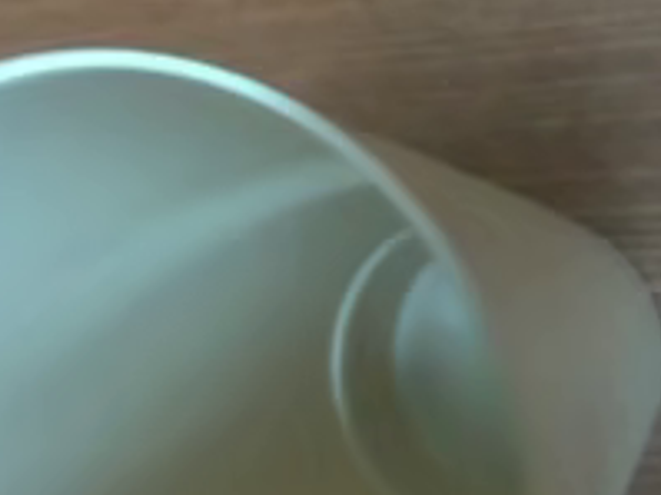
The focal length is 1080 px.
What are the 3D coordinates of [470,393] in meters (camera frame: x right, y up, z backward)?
(0.035, -0.036, -0.266)

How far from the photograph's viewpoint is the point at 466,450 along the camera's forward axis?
0.872 ft

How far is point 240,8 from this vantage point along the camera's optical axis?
0.960 ft

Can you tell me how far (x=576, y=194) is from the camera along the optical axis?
25.6cm

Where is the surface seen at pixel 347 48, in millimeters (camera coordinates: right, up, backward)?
(5, 51, -280)

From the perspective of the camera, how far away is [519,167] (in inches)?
10.28

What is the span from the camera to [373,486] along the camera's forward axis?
257mm

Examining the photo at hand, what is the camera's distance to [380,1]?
0.277 metres

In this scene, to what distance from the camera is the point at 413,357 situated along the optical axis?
270 mm

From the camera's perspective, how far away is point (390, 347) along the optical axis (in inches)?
10.65

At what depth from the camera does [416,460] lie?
0.269 m
